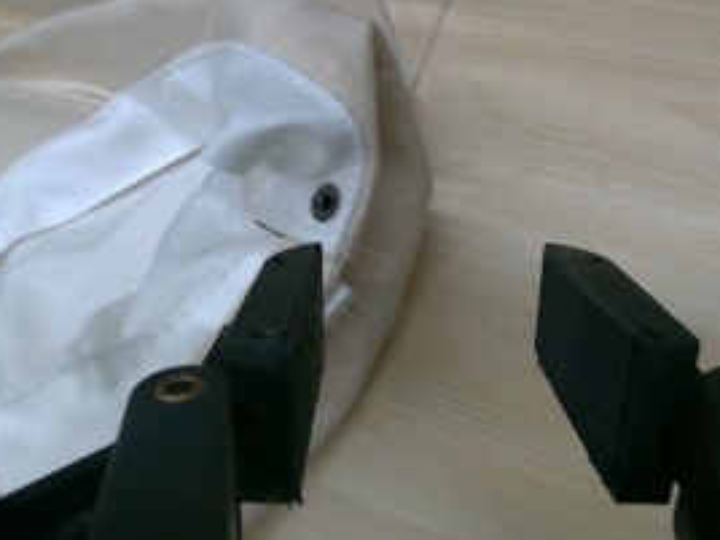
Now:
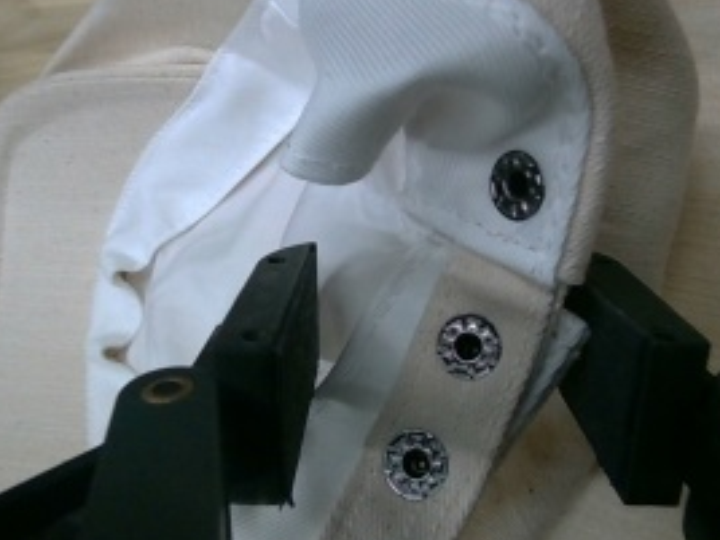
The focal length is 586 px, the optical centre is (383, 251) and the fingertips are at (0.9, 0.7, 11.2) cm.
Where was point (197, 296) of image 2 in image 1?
[54, 282]
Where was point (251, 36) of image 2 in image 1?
[151, 90]
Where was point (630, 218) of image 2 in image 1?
[383, 251]
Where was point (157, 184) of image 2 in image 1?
[29, 186]
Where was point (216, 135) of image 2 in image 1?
[98, 157]
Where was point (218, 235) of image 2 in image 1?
[82, 235]
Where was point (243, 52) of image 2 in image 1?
[141, 100]
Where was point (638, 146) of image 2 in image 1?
[397, 208]
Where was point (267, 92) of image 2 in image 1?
[153, 134]
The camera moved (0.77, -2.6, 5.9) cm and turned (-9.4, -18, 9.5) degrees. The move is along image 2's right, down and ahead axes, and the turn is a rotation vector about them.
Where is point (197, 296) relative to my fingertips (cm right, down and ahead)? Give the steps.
Same point in image 1: (54, 282)
Lens distortion: small
With the camera's turn undone = (54, 282) rotated by (9.4, 18, -9.5) degrees = (266, 221)
Shift in y = 221 - 296 = -75 px
Pixels from centre = 221 - 251 = -30 px
Depth = (focal length * move down - pixels from centre * move ahead) / shift = (586 * (-2.6) - (-30) * 5.9) / (-75) = (-1523.6 - (-177)) / (-75) = -1346.6 / (-75) = 18.0 cm
Right of the camera = (x - centre x) * depth / focal length = (197 - 383) * 18.0 / 586 = -5.7 cm
Down from the camera = (y - centre y) * depth / focal length = (296 - 251) * 18.0 / 586 = 1.4 cm
Offset = (right, down, depth) - fingertips = (-5.7, 1.4, 18.0) - (0.9, 0.7, 11.2) = (-6.6, 0.7, 6.8) cm
Between the fingers? no
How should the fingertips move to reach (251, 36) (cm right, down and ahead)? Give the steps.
Same point in image 1: (151, 90)
Lens distortion: small
With the camera's turn undone = (151, 90) rotated by (9.4, 18, -9.5) degrees = (309, 23)
Shift in x = 309 - 251 = 58 px
Pixels from centre = 309 - 383 = -74 px
Depth = (focal length * move right - pixels from centre * move ahead) / shift = (586 * 0.77 - (-74) * 5.9) / 58 = (451.22 - (-436.6)) / 58 = 887.82 / 58 = 15.3 cm
Right of the camera = (x - centre x) * depth / focal length = (251 - 383) * 15.3 / 586 = -3.4 cm
Down from the camera = (y - centre y) * depth / focal length = (36 - 251) * 15.3 / 586 = -5.6 cm
Offset = (right, down, depth) - fingertips = (-3.4, -5.6, 15.3) - (0.9, 0.7, 11.2) = (-4.3, -6.3, 4.1) cm
Between the fingers? no
